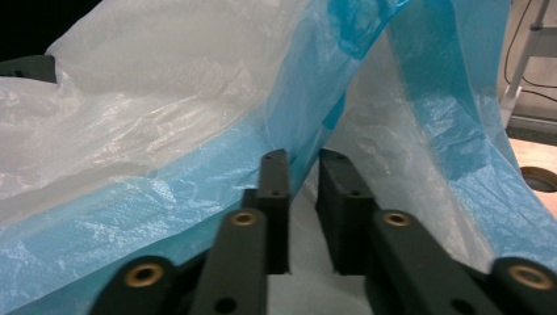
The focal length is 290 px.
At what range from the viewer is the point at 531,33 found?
133.8 centimetres

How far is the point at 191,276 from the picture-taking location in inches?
2.38

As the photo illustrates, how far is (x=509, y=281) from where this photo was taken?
52 mm

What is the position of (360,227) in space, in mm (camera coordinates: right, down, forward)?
(22, 18, 74)

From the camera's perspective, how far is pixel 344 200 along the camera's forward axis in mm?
73

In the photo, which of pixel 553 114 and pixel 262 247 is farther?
pixel 553 114

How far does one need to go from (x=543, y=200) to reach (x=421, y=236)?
39.7 centimetres

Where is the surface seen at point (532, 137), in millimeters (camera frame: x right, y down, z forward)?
(1198, -94, 1332)

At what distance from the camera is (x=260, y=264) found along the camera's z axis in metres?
0.055

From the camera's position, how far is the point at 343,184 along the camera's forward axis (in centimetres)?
8.0

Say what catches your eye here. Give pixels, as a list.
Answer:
- blue hem (199, 197)

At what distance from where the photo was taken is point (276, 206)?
0.244 ft

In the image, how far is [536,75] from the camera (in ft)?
5.702

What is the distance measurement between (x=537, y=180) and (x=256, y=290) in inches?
18.06

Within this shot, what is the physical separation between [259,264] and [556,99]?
2116mm

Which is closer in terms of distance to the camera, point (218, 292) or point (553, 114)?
point (218, 292)
